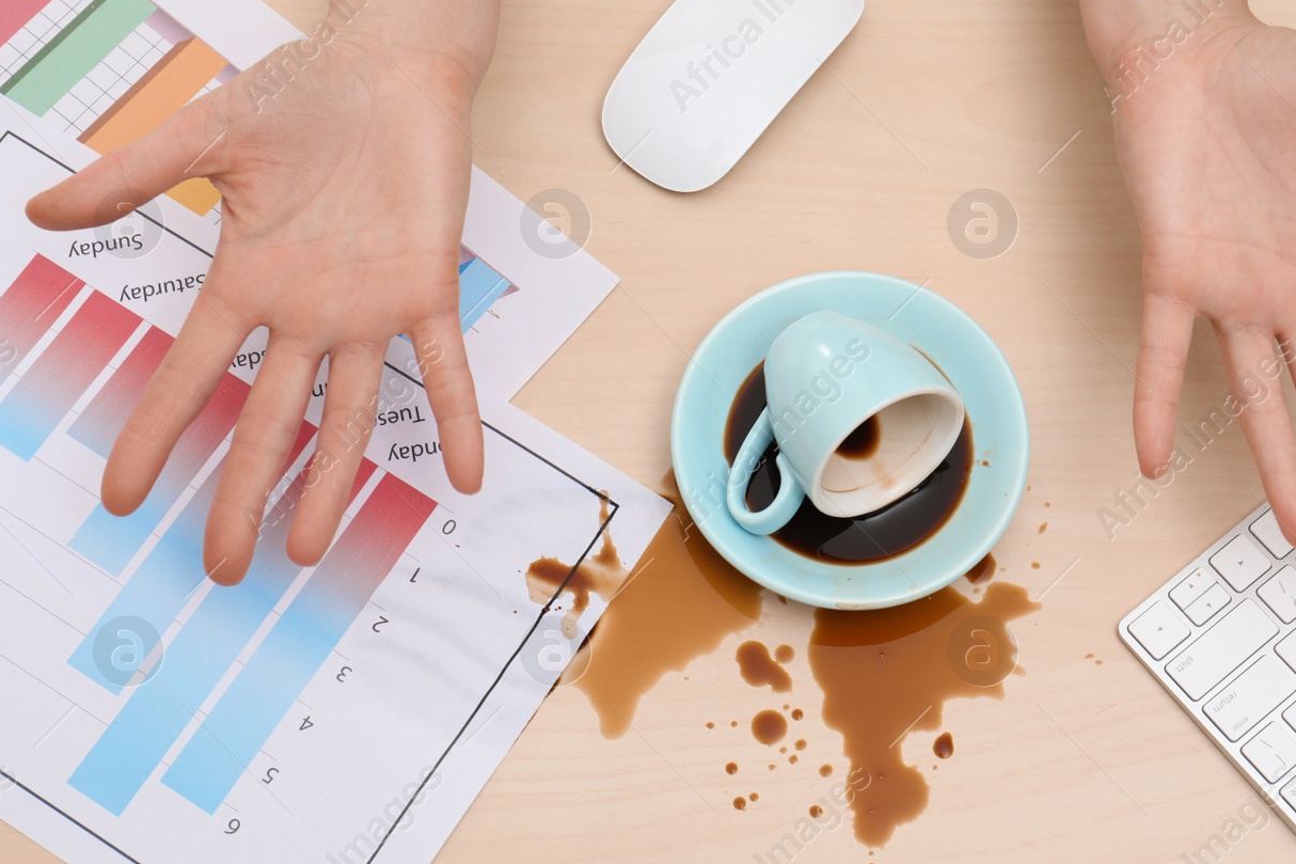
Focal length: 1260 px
Distance (the white computer mouse at (727, 59), the dark coffee in saucer at (851, 530)) - 0.18 m
the dark coffee in saucer at (851, 530) depth (from camera) - 0.47 m
point (45, 466) observed depth - 0.46 m
the keyboard key at (1221, 649) camera range - 0.47 m
